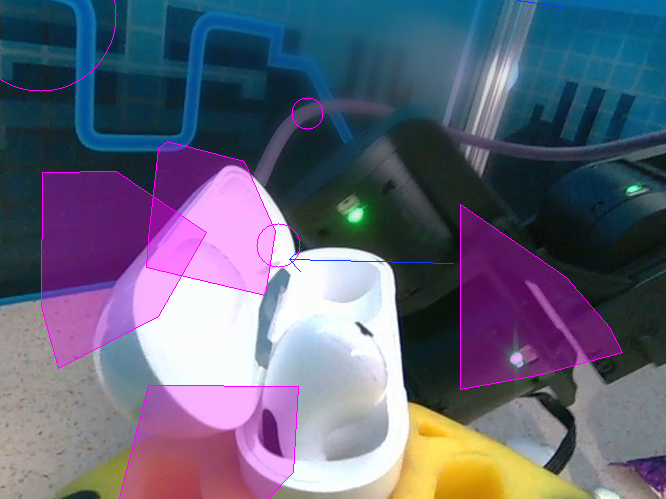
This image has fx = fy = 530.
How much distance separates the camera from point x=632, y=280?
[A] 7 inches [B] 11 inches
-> [A] 7 inches
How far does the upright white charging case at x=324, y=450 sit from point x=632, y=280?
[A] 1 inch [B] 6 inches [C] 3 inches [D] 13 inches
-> [B] 6 inches
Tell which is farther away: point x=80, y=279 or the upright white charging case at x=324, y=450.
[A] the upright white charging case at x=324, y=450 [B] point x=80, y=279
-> [B] point x=80, y=279
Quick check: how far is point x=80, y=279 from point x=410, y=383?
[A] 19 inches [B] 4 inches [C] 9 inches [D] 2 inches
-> [A] 19 inches
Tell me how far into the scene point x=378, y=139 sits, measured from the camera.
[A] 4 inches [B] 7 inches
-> [B] 7 inches
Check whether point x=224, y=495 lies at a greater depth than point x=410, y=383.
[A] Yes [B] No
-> [B] No
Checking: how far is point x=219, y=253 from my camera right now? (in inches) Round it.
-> 3 inches
